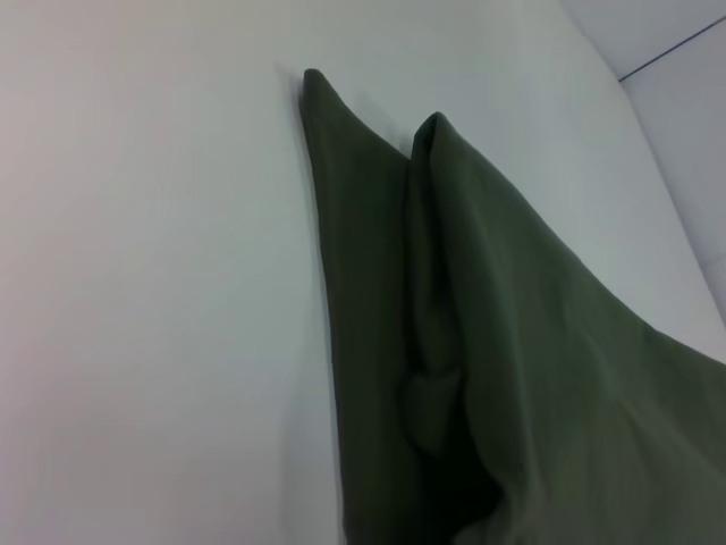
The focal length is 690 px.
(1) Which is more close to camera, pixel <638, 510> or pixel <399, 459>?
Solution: Should be pixel <399, 459>.
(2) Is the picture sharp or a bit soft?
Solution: The picture is a bit soft, with little fine detail visible.
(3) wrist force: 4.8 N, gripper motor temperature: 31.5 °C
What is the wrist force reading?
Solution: The wrist force reading is 4.8 N.
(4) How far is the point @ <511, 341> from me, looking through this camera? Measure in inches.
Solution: Roughly 9.7 inches from the viewpoint.
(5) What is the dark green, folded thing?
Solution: A piece of fabric
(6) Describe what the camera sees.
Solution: A dark green piece of fabric lies folded and rumpled on a plain, pale surface. It extends out of view at the bottom and right of the photo. A thin dark line crosses the pale area in the upper right corner.
